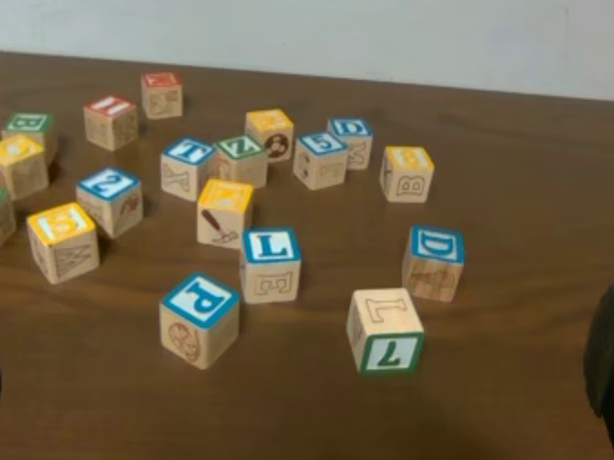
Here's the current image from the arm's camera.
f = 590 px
Is it wrong to say that the yellow-faced cube at pixel (62, 229) sits right of the blue-edged cube at pixel (270, 254) from the camera's point of view?
yes
If you convert top-origin pixel y to y-up coordinates using y' = height - y, which has the larger y', the yellow-faced cube at pixel (62, 229) or the block at pixel (203, 303)?
the yellow-faced cube
If only the left half of the picture were kept, would the yellow-faced cube at pixel (62, 229) be cropped out?
no
If this picture were projected onto a translucent screen, which side would the block at pixel (203, 303) be on for someone watching from behind it: right or left?
right
